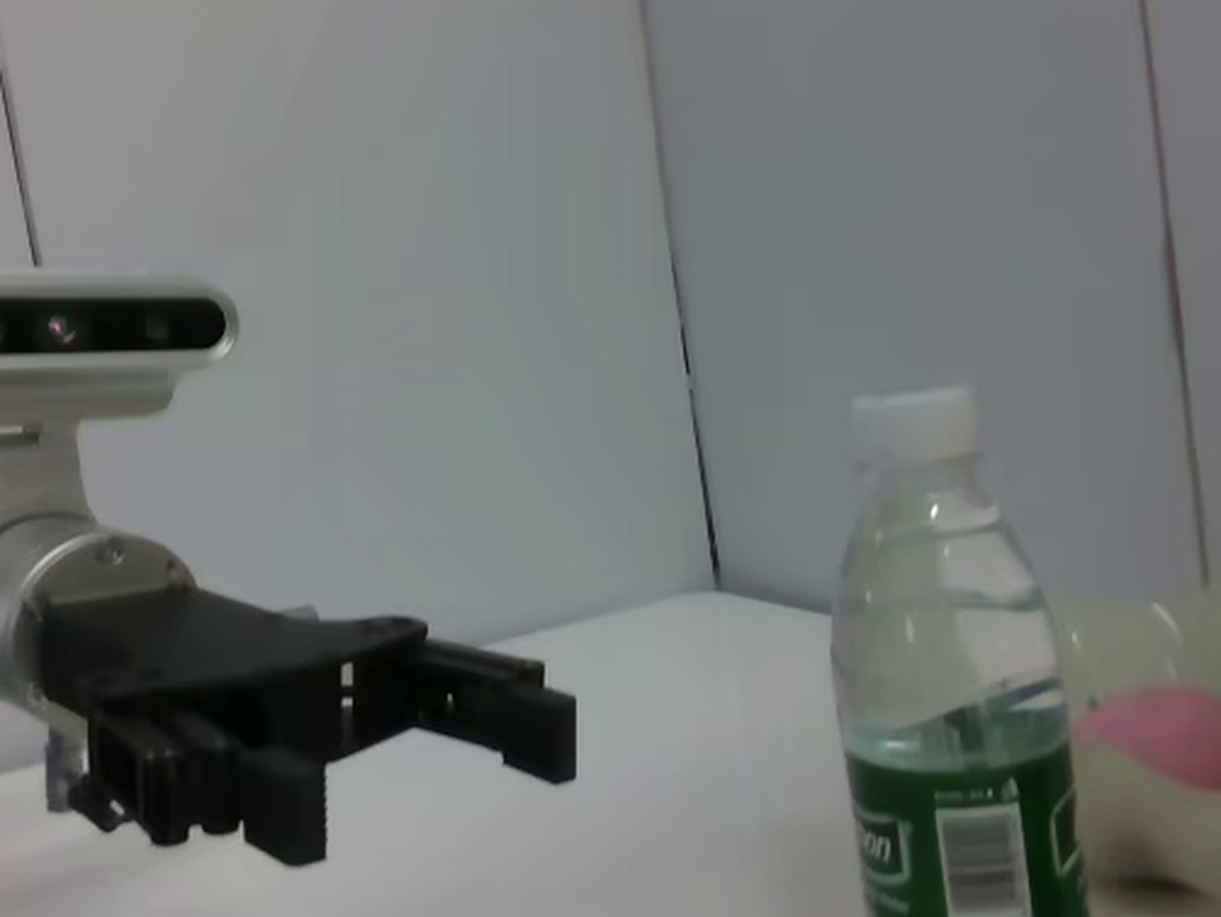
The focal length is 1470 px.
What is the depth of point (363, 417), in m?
0.899
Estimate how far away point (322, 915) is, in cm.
55.0
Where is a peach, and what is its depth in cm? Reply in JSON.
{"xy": [1178, 738], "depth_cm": 46.1}
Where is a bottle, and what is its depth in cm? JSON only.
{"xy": [959, 750], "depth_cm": 37.9}
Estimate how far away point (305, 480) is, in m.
0.886
